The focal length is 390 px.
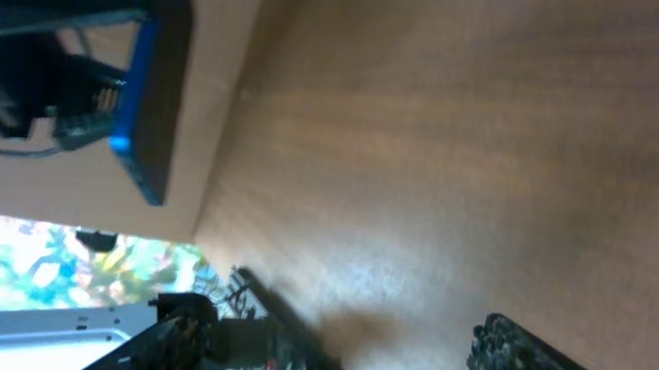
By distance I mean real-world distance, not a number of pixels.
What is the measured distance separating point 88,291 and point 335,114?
249.4 centimetres

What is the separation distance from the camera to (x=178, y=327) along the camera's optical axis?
0.276 feet

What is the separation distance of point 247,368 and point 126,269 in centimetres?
234.4

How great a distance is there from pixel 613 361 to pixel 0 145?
1.001 metres

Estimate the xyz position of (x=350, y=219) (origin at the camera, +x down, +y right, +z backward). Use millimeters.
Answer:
(42, 26, -457)

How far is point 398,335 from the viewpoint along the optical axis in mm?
357

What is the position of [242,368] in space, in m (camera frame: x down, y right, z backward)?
(0.224, -0.106, -0.471)

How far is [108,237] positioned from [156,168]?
4.501 feet

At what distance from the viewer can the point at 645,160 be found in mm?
226

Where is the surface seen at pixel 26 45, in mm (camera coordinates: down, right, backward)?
(-79, -172, -224)

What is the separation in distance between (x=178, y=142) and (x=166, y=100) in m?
0.760

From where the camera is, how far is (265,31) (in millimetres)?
874

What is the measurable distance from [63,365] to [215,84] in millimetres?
695

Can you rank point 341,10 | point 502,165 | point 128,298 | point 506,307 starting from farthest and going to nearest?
point 128,298 > point 341,10 > point 502,165 > point 506,307

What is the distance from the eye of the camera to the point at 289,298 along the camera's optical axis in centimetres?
53.3

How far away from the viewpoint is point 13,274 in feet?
7.202

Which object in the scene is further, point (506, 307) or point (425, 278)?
point (425, 278)

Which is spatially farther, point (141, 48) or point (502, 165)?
point (502, 165)

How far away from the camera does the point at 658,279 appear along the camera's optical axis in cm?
20.8

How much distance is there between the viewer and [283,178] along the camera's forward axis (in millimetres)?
633

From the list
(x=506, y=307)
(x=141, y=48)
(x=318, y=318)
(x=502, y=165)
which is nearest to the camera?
(x=141, y=48)

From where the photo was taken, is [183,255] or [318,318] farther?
[183,255]

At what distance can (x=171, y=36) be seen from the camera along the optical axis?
21.2cm
